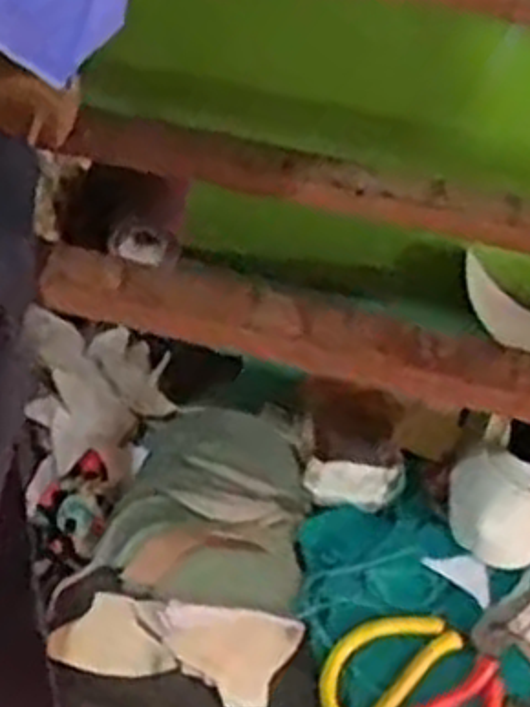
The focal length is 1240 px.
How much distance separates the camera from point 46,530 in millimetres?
866

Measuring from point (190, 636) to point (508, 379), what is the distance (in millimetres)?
286

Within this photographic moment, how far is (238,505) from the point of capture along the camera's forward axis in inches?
33.36

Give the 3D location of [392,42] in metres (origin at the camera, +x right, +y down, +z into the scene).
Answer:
(0.096, -0.235, 0.935)

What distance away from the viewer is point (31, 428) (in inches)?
35.20

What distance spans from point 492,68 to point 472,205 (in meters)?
0.16

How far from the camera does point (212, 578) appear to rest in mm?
847

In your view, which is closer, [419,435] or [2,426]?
[2,426]

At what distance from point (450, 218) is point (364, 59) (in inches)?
8.52

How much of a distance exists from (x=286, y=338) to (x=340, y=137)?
1.454 ft

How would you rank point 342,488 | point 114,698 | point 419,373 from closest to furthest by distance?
point 419,373
point 114,698
point 342,488

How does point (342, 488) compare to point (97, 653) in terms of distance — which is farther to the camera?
point (342, 488)

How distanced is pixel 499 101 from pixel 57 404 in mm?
410

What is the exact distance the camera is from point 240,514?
843mm

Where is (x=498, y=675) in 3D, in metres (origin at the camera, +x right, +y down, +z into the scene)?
(0.149, 0.206, 0.826)

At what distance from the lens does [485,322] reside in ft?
3.70

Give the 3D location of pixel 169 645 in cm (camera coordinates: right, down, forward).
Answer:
(-6.4, 19.1, 82.1)

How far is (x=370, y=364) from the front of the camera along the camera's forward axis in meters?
0.69

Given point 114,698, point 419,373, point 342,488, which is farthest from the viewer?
point 342,488

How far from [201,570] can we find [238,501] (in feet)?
0.17

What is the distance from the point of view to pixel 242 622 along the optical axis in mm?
840

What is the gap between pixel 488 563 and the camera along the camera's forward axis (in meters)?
0.87
